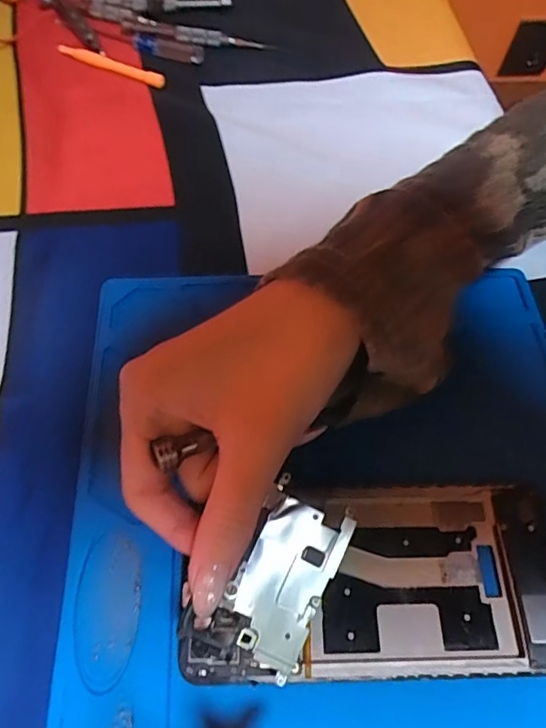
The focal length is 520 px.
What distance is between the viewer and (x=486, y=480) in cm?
23.0

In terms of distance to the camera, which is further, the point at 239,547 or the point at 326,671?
the point at 326,671

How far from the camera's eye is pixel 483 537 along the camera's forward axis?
21.9 centimetres

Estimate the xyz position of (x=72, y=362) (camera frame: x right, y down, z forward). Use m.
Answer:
(-0.098, -0.001, 0.256)

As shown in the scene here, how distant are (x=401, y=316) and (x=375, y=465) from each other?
0.079m

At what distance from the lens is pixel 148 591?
208mm

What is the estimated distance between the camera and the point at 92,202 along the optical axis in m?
0.322

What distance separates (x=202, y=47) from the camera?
15.03 inches

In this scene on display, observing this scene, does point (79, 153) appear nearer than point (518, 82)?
Yes

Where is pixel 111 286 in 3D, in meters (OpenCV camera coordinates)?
(-0.085, -0.041, 0.275)

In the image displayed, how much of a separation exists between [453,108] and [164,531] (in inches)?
13.28

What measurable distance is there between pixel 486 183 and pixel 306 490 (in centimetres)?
15.0

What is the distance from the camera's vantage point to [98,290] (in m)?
0.275

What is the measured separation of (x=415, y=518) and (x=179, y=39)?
0.365 metres

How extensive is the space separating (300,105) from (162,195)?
0.121 m

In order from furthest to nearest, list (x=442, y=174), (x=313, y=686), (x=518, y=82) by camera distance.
(x=518, y=82) → (x=442, y=174) → (x=313, y=686)

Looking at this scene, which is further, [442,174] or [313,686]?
[442,174]

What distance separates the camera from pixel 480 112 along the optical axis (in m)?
0.360

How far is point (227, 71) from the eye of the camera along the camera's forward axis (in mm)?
380

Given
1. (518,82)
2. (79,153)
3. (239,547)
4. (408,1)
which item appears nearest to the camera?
(239,547)

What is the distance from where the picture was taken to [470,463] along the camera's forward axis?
0.773 ft

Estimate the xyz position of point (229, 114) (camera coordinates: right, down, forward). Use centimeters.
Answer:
(-2.9, -16.5, 34.6)

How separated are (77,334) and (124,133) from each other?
0.155 metres
